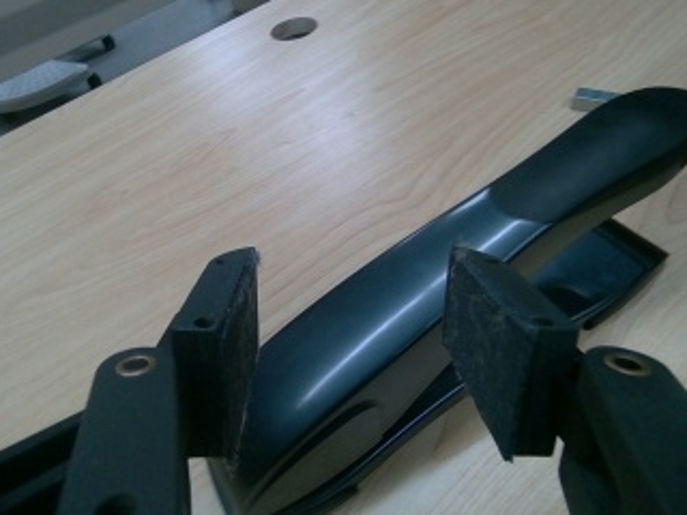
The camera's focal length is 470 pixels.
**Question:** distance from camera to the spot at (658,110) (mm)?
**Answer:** 182mm

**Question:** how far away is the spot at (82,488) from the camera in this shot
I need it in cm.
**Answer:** 4.7cm

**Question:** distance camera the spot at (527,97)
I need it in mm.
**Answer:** 350mm

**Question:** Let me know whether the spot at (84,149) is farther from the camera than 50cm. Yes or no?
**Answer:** no

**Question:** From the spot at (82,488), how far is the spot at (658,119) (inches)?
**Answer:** 8.2in

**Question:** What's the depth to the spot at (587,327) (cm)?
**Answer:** 22.9cm

